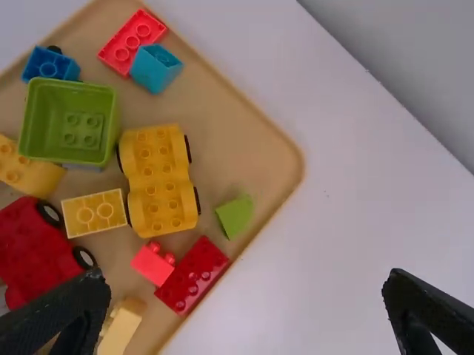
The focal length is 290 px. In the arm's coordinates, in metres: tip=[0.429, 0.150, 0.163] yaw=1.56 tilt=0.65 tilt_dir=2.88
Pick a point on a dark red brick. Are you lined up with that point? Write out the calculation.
Dark red brick: pixel (192, 275)
Going straight down, the gripper lands at: (209, 250)
Error right in the picture ≈ -0.014 m
Error up in the picture ≈ -0.022 m
Picture right, in the arm's axes = (cos(yaw), sin(yaw)) = (cos(1.56), sin(1.56)) = (0.011, 1.000)
Picture up, in the arm's axes = (-sin(yaw), cos(yaw)) = (-1.000, 0.011)
Move = error right * picture right + error up * picture up = -0.014 * (0.011, 1.000) + (-0.022) * (-1.000, 0.011) = (0.022, -0.014) m
Goal = tip + move = (0.429, 0.150) + (0.022, -0.014) = (0.451, 0.136) m
Distance to move = sqrt(0.022^2 + (-0.014)^2) = 0.026 m
Lined up (within 0.02 m)? 0.026 >= 0.02, so no
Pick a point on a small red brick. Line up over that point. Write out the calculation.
Small red brick: pixel (154, 262)
Going straight down, the gripper lands at: (209, 250)
Error right in the picture ≈ -0.046 m
Error up in the picture ≈ -0.009 m
Picture right, in the arm's axes = (cos(yaw), sin(yaw)) = (cos(1.56), sin(1.56)) = (0.011, 1.000)
Picture up, in the arm's axes = (-sin(yaw), cos(yaw)) = (-1.000, 0.011)
Move = error right * picture right + error up * picture up = -0.046 * (0.011, 1.000) + (-0.009) * (-1.000, 0.011) = (0.008, -0.046) m
Goal = tip + move = (0.429, 0.150) + (0.008, -0.046) = (0.437, 0.104) m
Distance to move = sqrt(0.008^2 + (-0.046)^2) = 0.047 m
Lined up before moving (within 0.02 m)? 0.047 >= 0.02, so no
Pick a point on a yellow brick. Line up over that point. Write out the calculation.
Yellow brick: pixel (94, 214)
Going straight down, the gripper lands at: (209, 250)
Error right in the picture ≈ -0.097 m
Error up in the picture ≈ 0.030 m
Picture right, in the arm's axes = (cos(yaw), sin(yaw)) = (cos(1.56), sin(1.56)) = (0.011, 1.000)
Picture up, in the arm's axes = (-sin(yaw), cos(yaw)) = (-1.000, 0.011)
Move = error right * picture right + error up * picture up = -0.097 * (0.011, 1.000) + 0.030 * (-1.000, 0.011) = (-0.031, -0.097) m
Goal = tip + move = (0.429, 0.150) + (-0.031, -0.097) = (0.398, 0.053) m
Distance to move = sqrt((-0.031)^2 + (-0.097)^2) = 0.102 m
Lined up before moving (within 0.02 m)? 0.102 >= 0.02, so no
